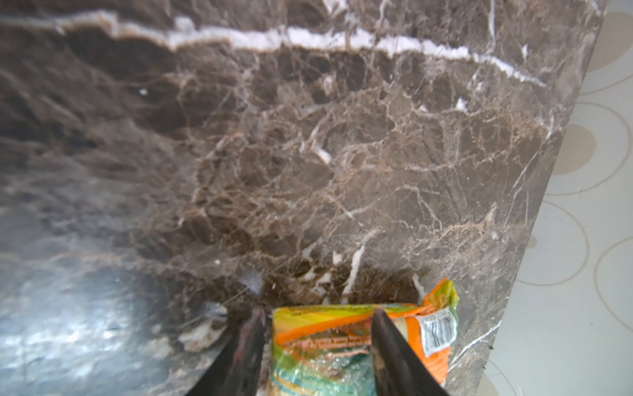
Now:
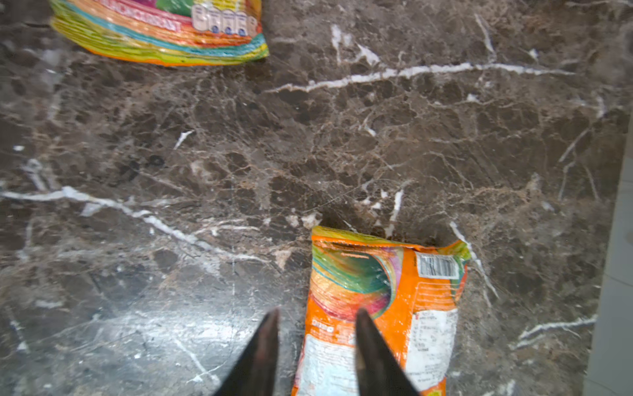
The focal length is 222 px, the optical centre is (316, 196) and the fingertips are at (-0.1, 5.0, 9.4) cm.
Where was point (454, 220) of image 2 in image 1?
[417, 272]
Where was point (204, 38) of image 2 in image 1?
out of view
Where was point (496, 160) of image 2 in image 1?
[468, 190]
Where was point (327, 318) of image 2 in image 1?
out of view
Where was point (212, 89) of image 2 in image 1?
out of view
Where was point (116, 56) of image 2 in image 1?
out of view
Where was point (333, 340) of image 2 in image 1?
out of view
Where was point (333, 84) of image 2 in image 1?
[245, 40]
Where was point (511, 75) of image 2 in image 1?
[502, 78]
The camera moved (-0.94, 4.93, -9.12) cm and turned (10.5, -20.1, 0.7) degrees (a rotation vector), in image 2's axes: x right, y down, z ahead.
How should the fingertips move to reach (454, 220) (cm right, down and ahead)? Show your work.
Same point in image 1: (417, 272)
Lens distortion: small
Without the rotation = (417, 272) rotated by (-10.5, 20.1, -0.7) degrees = (556, 351)
Shift in y = 351 − 220 = 131 px
Pixels from centre = 351 − 196 = 155 px
Depth = (focal length × move down − pixels from centre × move ahead) ÷ shift = (222 × 4.93 − 155 × (-9.12)) ÷ 131 = (1094.46 − (-1413.6)) ÷ 131 = 2508.06 ÷ 131 = 19.1 cm
Right of the camera = (x − centre x) × depth ÷ focal length = (454 − 316) × 19.1 ÷ 222 = 11.9 cm
Down from the camera = (y − centre y) × depth ÷ focal length = (220 − 196) × 19.1 ÷ 222 = 2.1 cm
From the fingertips = (right, down, depth) − fingertips = (11.9, 2.1, 19.1) − (-0.1, 5.0, 9.4) = (12.0, -2.9, 9.7) cm
If I closed now, would that point be between the fingertips? no
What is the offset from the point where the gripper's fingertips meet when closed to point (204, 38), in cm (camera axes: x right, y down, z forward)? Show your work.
Same point in image 1: out of view, so can't triangulate
Estimated depth ≈ 13.8 cm
Right of the camera ≈ -7.0 cm
Down from the camera ≈ -9.2 cm
From the fingertips = (right, down, depth) − fingertips = (-7.0, -9.2, 13.8) − (-0.1, 5.0, 9.4) = (-6.9, -14.2, 4.4) cm
If I closed now, would that point be between the fingertips? no
